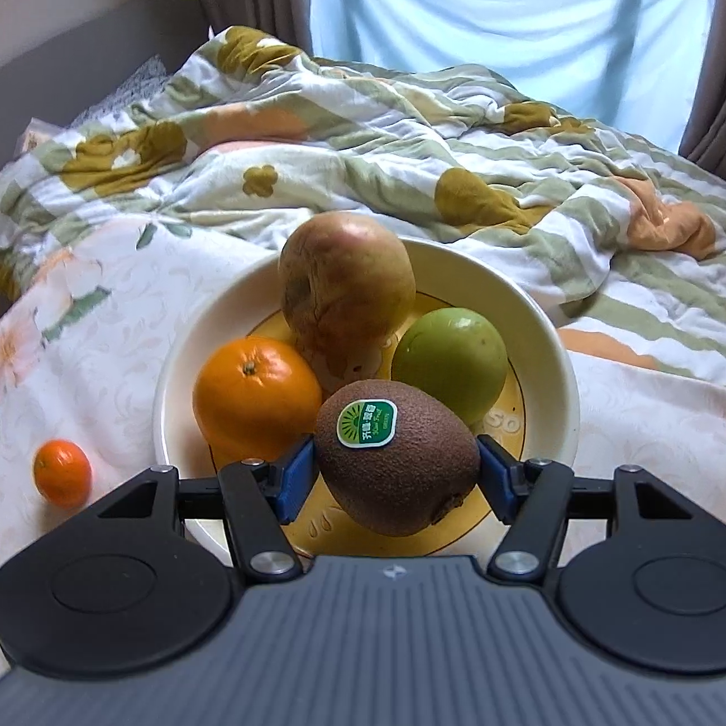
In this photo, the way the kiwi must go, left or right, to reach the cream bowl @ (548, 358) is right.
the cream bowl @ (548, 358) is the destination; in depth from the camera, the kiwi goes farther
